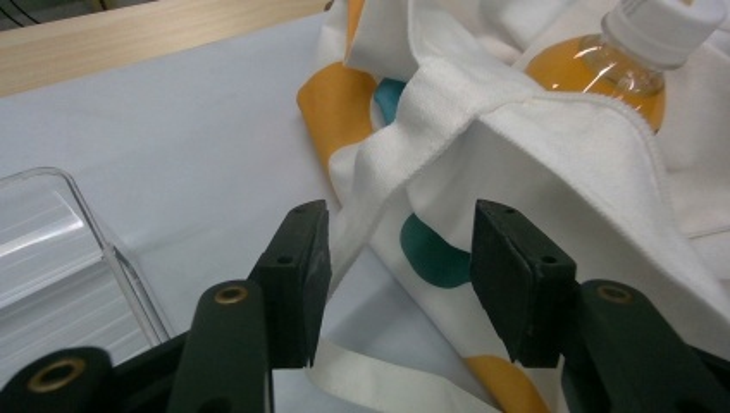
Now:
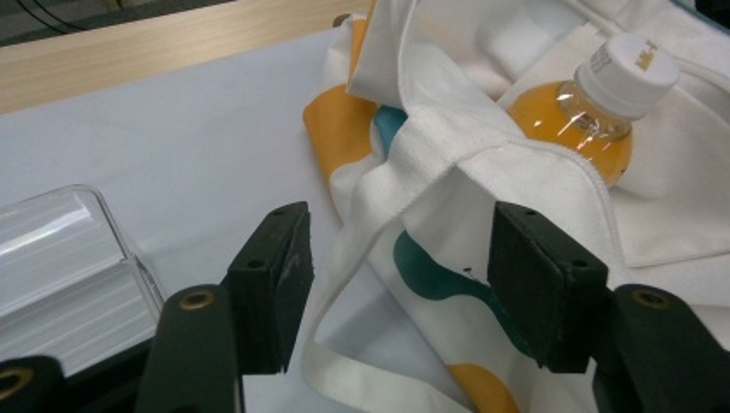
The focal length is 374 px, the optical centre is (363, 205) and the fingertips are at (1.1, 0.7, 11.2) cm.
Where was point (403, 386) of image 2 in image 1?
[417, 381]
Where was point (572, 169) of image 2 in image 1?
[615, 118]
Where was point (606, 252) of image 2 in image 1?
[658, 214]
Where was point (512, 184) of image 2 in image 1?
[546, 136]
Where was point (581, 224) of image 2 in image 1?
[630, 179]
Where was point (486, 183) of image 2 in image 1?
[514, 135]
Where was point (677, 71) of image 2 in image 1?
[725, 6]
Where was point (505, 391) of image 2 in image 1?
[529, 384]
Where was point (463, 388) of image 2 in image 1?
[483, 381]
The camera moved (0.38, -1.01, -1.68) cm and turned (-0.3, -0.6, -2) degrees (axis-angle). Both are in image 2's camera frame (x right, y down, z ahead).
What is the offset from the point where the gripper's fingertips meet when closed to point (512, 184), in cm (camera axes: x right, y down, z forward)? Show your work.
Match in image 1: (546, 136)
Lens distortion: small
Without the rotation = (546, 136) rotated by (0.3, 0.6, 2) degrees = (553, 140)
Shift in y = 140 - 184 = -44 px
Pixels from centre = 140 - 205 = -65 px
Depth = (focal length * move down - pixels from centre * move ahead) / shift = (374 * (-1.01) - (-65) * (-1.68)) / (-44) = (-377.74 - 109.2) / (-44) = -486.94 / (-44) = 11.1 cm
Right of the camera = (x - centre x) * depth / focal length = (512 - 363) * 11.1 / 374 = 4.4 cm
Down from the camera = (y - centre y) * depth / focal length = (184 - 205) * 11.1 / 374 = -0.6 cm
From the fingertips = (right, down, depth) - fingertips = (4.4, -0.6, 11.1) - (1.1, 0.7, 11.2) = (3.3, -1.3, -0.1) cm
Between the fingers? maybe
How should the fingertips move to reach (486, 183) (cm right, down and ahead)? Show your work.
Match in image 1: (514, 135)
Lens distortion: small
Without the rotation = (514, 135) rotated by (0.3, 0.6, 2) degrees = (521, 138)
Shift in y = 138 - 183 = -45 px
Pixels from centre = 138 - 205 = -67 px
Depth = (focal length * move down - pixels from centre * move ahead) / shift = (374 * (-1.01) - (-67) * (-1.68)) / (-45) = (-377.74 - 112.56) / (-45) = -490.3 / (-45) = 10.9 cm
Right of the camera = (x - centre x) * depth / focal length = (486 - 363) * 10.9 / 374 = 3.6 cm
Down from the camera = (y - centre y) * depth / focal length = (183 - 205) * 10.9 / 374 = -0.6 cm
From the fingertips = (right, down, depth) - fingertips = (3.6, -0.6, 10.9) - (1.1, 0.7, 11.2) = (2.5, -1.3, -0.3) cm
Between the fingers? maybe
